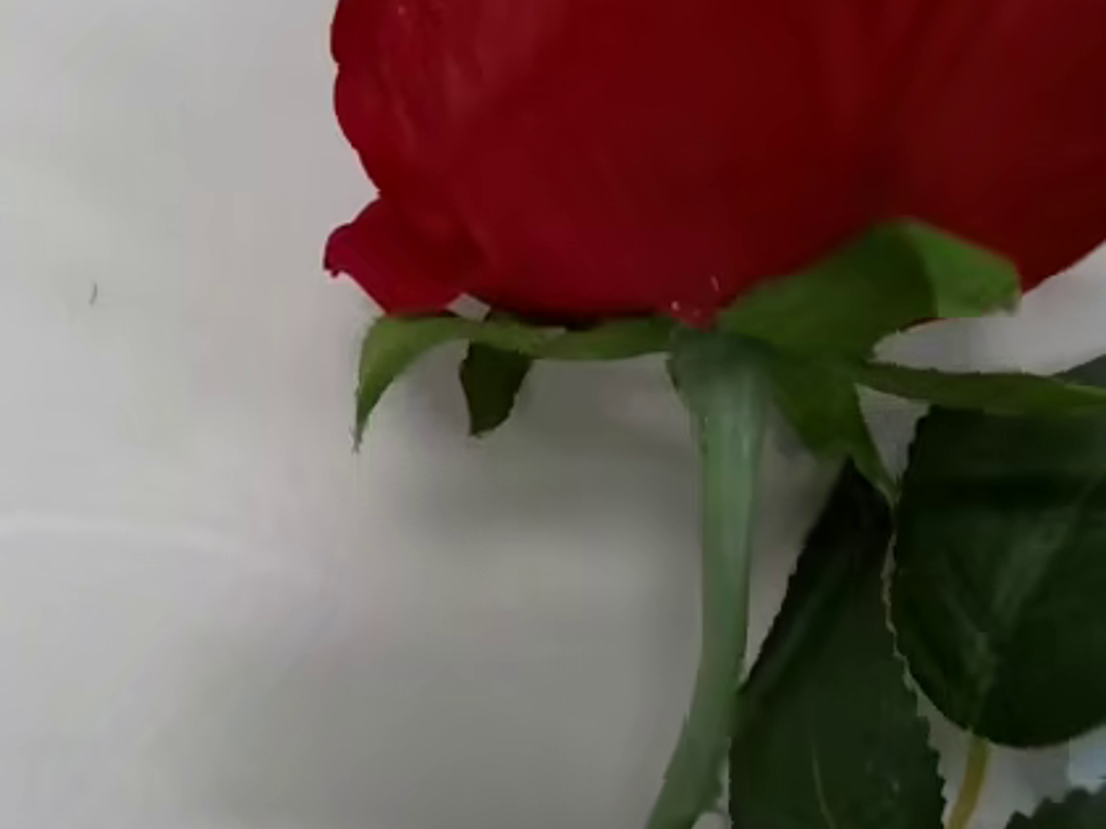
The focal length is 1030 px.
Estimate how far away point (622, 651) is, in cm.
13.5
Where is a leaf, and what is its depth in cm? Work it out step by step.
Location: (837, 796)
Endpoints: (739, 728), (912, 695)
Apparent size = √((912 − 739)² + (728 − 695)²) = 176 px
Real size ≈ 2.1 cm
Distance from the camera = focal length × real size / apparent size = 1030 × 2.1 / 176 = 12.3 cm
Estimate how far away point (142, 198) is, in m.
0.137
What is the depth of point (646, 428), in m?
0.136
